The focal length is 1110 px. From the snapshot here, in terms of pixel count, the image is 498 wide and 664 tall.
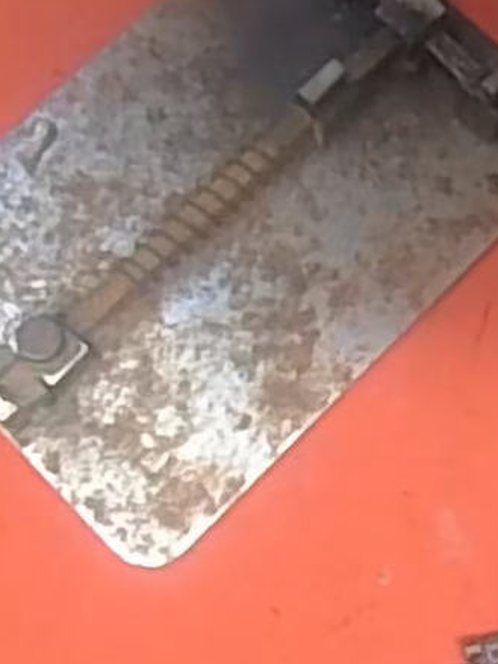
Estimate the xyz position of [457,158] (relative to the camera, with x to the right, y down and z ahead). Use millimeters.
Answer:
(40, -33, 209)

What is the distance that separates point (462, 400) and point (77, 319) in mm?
71

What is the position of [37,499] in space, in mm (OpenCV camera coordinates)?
(-38, 30, 201)

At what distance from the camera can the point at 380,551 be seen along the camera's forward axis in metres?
0.198

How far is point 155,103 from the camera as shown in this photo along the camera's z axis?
213 mm

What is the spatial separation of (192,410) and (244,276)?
27 mm

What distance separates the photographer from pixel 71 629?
19.6 centimetres

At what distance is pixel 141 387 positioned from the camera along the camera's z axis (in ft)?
0.662

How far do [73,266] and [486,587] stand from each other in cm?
9.5

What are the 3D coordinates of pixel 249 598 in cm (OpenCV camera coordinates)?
(0.0, 4.7, 19.6)

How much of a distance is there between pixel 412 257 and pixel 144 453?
61 mm

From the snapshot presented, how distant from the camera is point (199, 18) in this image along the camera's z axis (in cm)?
21.7

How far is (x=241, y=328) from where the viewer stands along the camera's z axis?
0.668 feet

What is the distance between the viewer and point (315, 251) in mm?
206

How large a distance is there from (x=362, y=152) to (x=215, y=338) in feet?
0.149

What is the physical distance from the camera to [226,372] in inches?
7.95

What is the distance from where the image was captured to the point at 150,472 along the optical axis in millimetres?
198
